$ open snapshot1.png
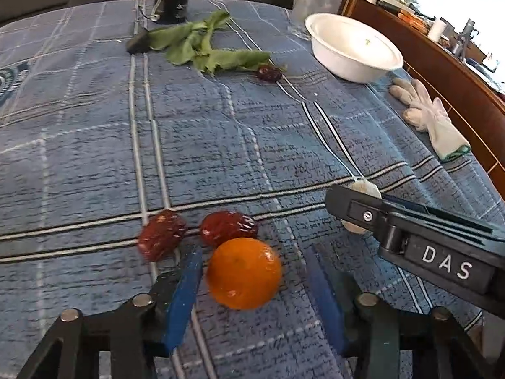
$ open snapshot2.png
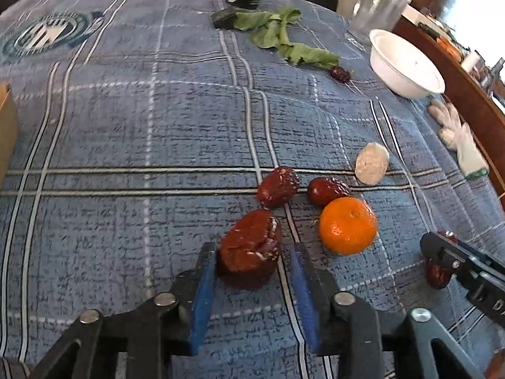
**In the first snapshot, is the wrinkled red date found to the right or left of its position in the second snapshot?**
left

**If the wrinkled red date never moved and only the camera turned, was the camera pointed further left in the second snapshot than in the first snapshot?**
yes

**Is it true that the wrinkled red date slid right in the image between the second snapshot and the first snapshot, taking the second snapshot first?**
no

